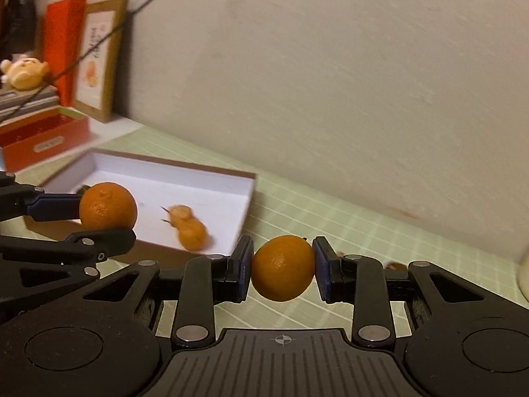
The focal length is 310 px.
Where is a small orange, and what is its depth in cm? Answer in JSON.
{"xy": [284, 263], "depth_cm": 12.3}
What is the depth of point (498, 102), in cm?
39.2
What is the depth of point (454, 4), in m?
0.378
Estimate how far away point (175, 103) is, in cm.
71.9
